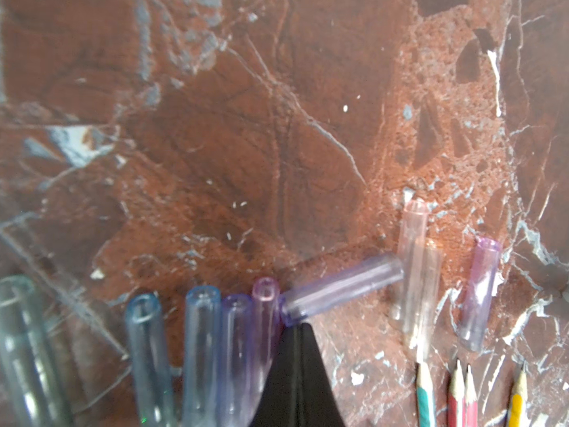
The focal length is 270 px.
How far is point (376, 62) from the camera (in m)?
0.096
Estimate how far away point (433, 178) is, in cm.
11.2
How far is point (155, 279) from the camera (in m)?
0.079
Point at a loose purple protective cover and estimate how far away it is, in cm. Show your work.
Location: (343, 285)
Edges: (335, 274), (346, 301)
Size in pixels = sqrt((346 - 335)^2 + (301 - 274)^2) = 29 px
Real size: about 1.0 cm
Depth = focal length * real size / size in pixels = 270 * 1.0 / 29 = 9.3 cm
